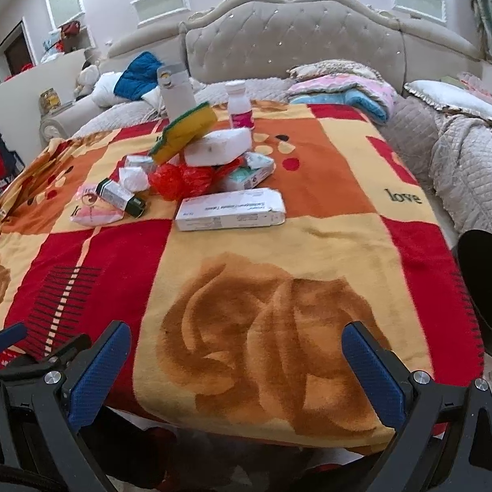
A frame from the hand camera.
(1) From the camera's viewpoint, would 'go right of the white block @ (x=219, y=149)' be a good hint for finding the pink wrapper?
Solution: no
(2) If the gripper were lined up over the pink wrapper but meant to reach the white block @ (x=219, y=149), which way should it shift in the image, left or right?
Solution: right
(3) If the photo were read like a map with north at the top, which of the pink wrapper or the pill bottle @ (x=239, y=104) would be further north?
Solution: the pill bottle
